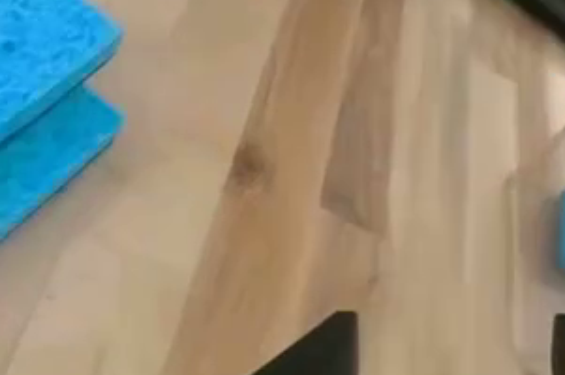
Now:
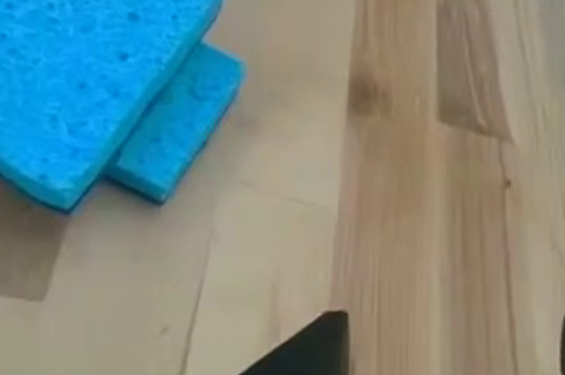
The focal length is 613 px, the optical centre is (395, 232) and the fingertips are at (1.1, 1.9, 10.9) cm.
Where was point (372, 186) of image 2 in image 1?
[235, 259]
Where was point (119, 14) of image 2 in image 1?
out of view
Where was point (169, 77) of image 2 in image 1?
[35, 116]
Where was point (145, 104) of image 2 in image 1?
out of view
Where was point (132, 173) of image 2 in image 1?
out of view
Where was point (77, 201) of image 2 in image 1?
out of view
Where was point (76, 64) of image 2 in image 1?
out of view
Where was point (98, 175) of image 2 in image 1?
out of view
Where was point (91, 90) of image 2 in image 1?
out of view
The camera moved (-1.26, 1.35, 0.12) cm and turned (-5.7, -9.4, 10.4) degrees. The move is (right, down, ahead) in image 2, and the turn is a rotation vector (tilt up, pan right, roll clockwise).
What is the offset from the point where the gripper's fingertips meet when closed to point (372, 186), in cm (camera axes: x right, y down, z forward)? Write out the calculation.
In image 1: (235, 259)
Lens distortion: small
With the camera's turn undone = (235, 259) rotated by (5.7, 9.4, -10.4) degrees = (340, 217)
Shift in x = 340 - 372 = -32 px
Pixels from centre = 340 - 395 = -55 px
Depth = (focal length * move right - pixels from centre * move ahead) / shift = (613 * (-1.26) - (-55) * 0.12) / (-32) = (-772.38 - (-6.6)) / (-32) = -765.78 / (-32) = 23.9 cm
Right of the camera = (x - centre x) * depth / focal length = (372 - 395) * 23.9 / 613 = -0.9 cm
Down from the camera = (y - centre y) * depth / focal length = (186 - 232) * 23.9 / 613 = -1.8 cm
Offset = (right, down, depth) - fingertips = (-0.9, -1.8, 23.9) - (1.1, 1.9, 10.9) = (-2.0, -3.7, 13.0) cm
Between the fingers? no
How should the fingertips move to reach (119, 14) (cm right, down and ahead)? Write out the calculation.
In image 1: out of view, so can't triangulate
Estimated depth ≈ 19.4 cm
Right of the camera = (x - centre x) * depth / focal length = (119 - 395) * 19.4 / 613 = -8.7 cm
Down from the camera = (y - centre y) * depth / focal length = (14 - 232) * 19.4 / 613 = -6.9 cm
Offset = (right, down, depth) - fingertips = (-8.7, -6.9, 19.4) - (1.1, 1.9, 10.9) = (-9.8, -8.8, 8.5) cm
Between the fingers? no
